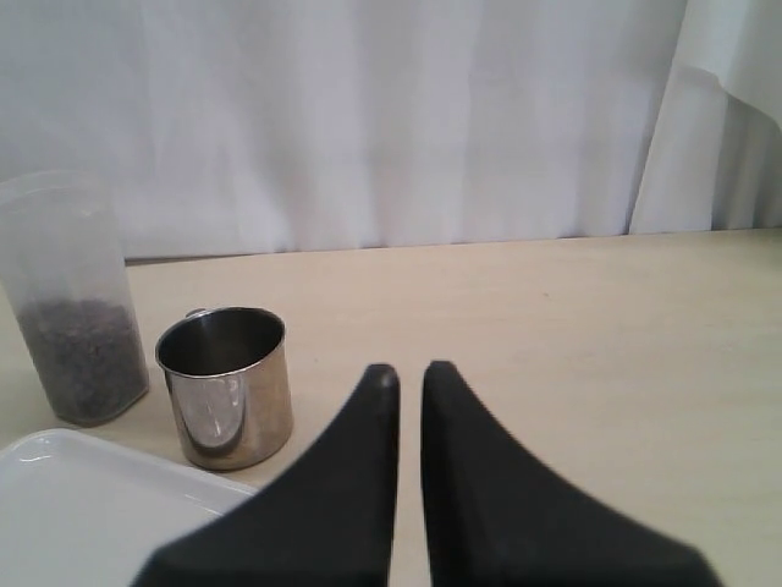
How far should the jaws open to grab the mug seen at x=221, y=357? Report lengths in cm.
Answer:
7.4
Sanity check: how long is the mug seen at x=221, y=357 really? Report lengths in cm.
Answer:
11.1
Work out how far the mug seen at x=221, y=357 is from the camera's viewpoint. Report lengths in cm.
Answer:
44.3
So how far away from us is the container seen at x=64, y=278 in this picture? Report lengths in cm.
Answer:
39.6
